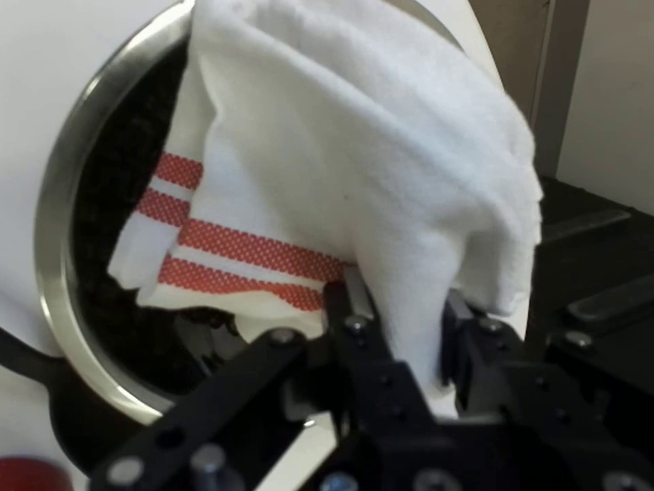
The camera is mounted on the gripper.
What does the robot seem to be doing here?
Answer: It seems to be handling a cloth with its gripper over a round metal-rimmed pan or bowl.
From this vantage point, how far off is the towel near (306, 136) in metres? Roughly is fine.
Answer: 0.14
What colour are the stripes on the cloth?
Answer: The stripes are red.
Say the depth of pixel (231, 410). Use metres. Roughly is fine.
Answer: 0.10
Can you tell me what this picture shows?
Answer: A black gripper is at a white cloth with red stripes, which lies over a round, dark container with a shiny metal rim on a white surface.
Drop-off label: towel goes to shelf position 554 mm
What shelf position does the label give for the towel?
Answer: 554 mm
